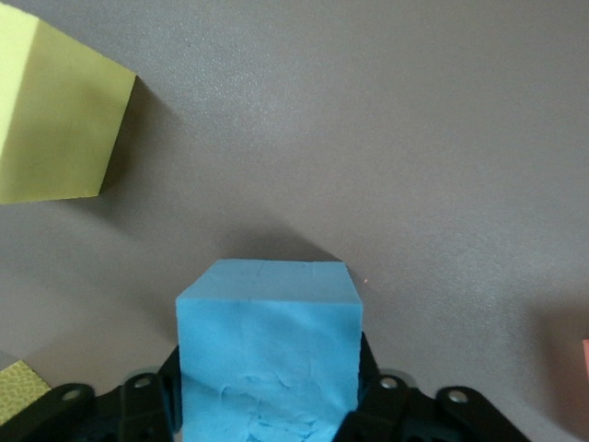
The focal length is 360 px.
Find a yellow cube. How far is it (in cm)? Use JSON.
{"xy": [64, 94], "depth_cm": 12.8}
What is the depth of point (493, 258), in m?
0.169
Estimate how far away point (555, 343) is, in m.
0.173
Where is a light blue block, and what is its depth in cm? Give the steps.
Position in the image: (271, 329)
Endpoints: (180, 350), (359, 350)
Apparent size = 359 - 180 = 179 px
Actual size ≈ 5.8 cm
Depth = focal length · actual size / apparent size = 360 · 5.8 / 179 = 11.7 cm
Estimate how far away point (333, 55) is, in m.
0.161
